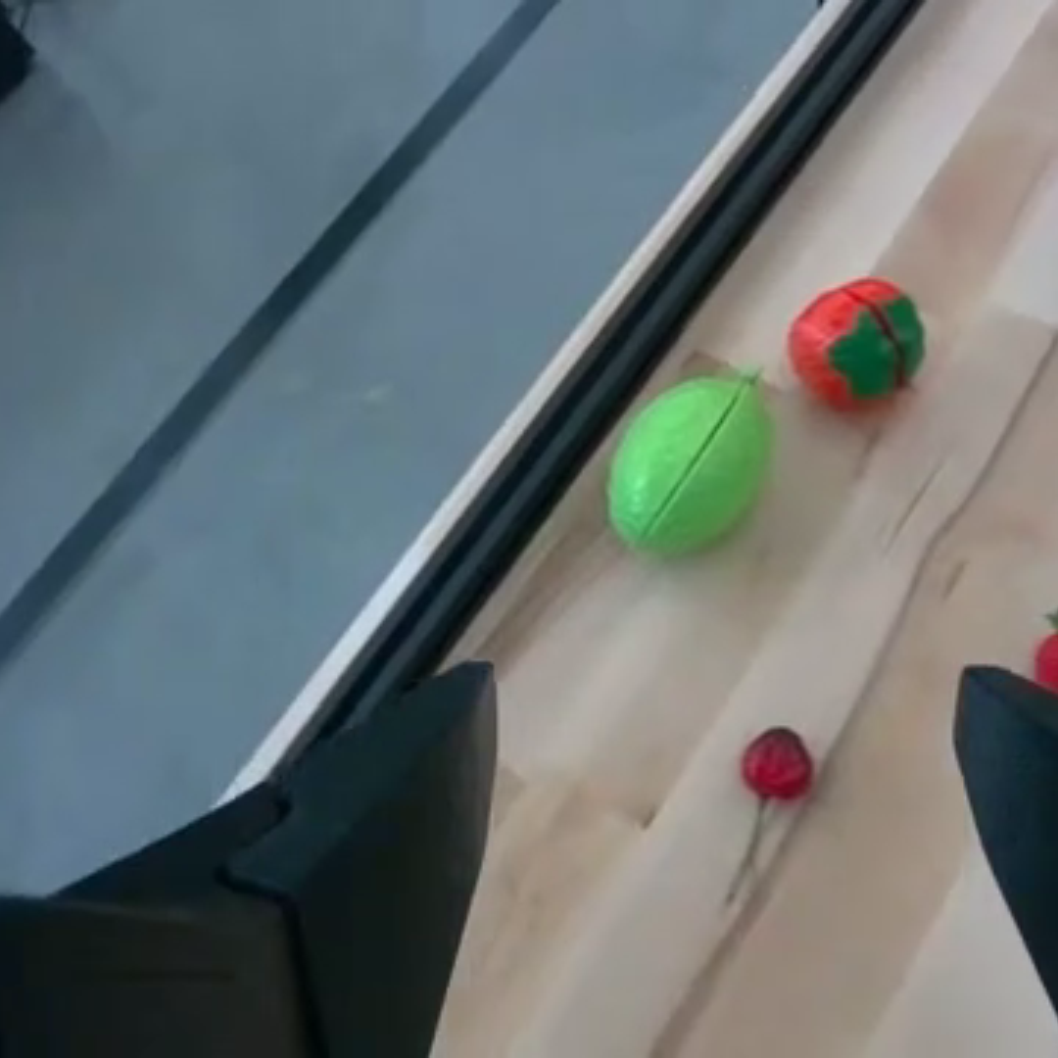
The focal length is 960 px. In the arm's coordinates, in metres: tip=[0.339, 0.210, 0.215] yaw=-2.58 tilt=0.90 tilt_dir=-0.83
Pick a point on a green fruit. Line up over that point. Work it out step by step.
Green fruit: at (689, 465)
Where the gripper would land: (826, 941)
Error right in the picture ≈ -0.029 m
Error up in the picture ≈ 0.139 m
Picture right, in the arm's axes = (cos(yaw), sin(yaw)) = (cos(-2.58), sin(-2.58)) = (-0.846, -0.533)
Picture up, in the arm's axes = (-sin(yaw), cos(yaw)) = (0.533, -0.846)
Move = error right × picture right + error up × picture up = -0.029 × (-0.846, -0.533) + 0.139 × (0.533, -0.846) = (0.099, -0.102) m
New position = tip + move = (0.339, 0.210) + (0.099, -0.102) = (0.438, 0.108) m
Length of the move = √(0.099² + (-0.102)²) = 0.142 m
Lined up before the move (within 0.02 m)? 0.142 ≥ 0.02, so no
